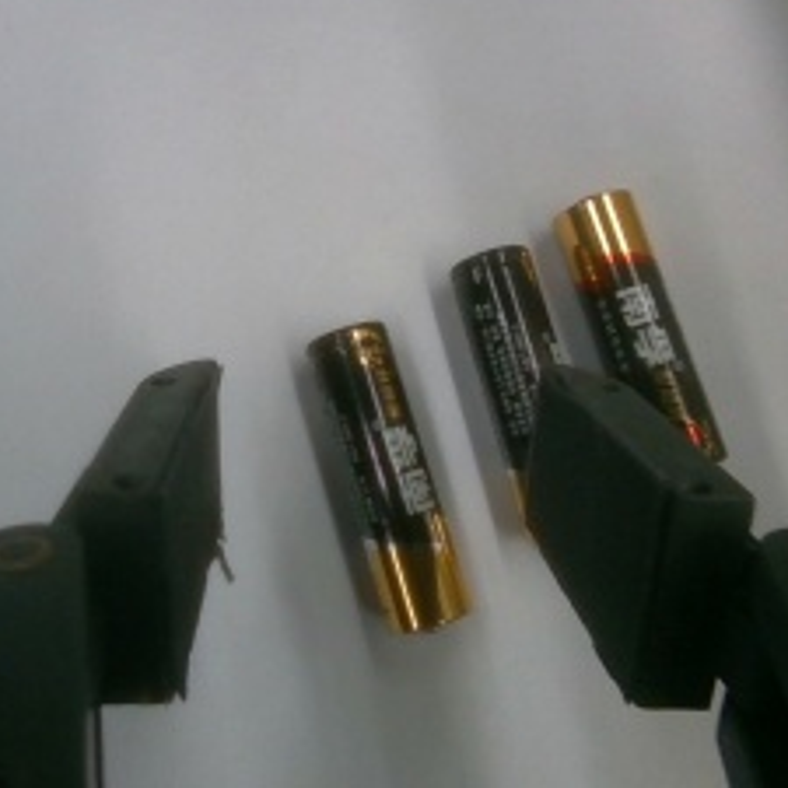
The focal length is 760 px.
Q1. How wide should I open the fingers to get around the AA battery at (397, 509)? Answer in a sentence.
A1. I'd put it at 1.2 cm.

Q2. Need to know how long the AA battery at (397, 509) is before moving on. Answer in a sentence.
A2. I'd guess 4.9 cm.

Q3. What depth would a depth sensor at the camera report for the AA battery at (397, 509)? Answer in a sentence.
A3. Its depth is about 12.0 cm.

